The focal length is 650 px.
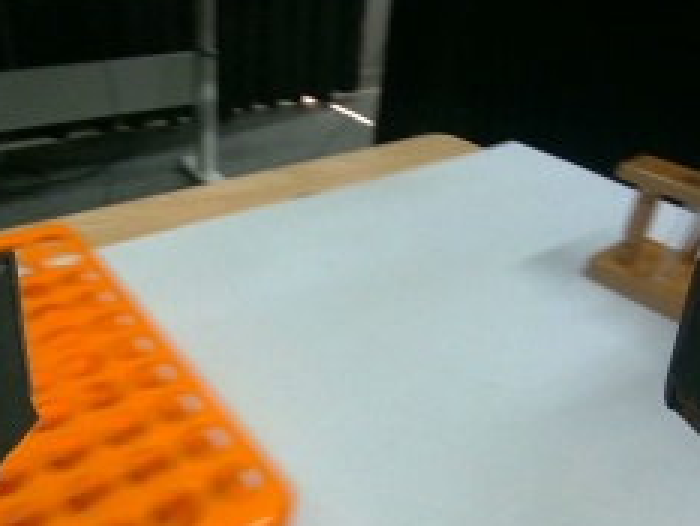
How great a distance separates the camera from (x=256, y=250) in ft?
1.527

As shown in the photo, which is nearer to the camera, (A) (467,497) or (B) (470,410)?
(A) (467,497)

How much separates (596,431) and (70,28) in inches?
76.34

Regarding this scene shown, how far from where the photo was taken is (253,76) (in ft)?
7.922

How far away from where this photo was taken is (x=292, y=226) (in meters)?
0.501

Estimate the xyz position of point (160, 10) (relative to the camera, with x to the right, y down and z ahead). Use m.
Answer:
(-0.611, -0.814, 2.041)

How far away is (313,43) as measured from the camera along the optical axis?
2.513 metres

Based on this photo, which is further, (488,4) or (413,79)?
(413,79)

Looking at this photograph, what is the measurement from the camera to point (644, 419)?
1.178 ft

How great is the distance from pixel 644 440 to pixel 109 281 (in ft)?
0.934

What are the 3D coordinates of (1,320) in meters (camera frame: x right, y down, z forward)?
(-0.044, 0.007, 0.078)

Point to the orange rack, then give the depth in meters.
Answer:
(100, 464), 0.230 meters

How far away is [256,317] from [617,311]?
0.236m

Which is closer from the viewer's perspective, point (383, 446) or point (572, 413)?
point (383, 446)

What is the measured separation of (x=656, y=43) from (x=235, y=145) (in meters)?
1.420

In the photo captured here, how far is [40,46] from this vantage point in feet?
5.909

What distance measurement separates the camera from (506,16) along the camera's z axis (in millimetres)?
1358

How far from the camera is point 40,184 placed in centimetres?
185.0
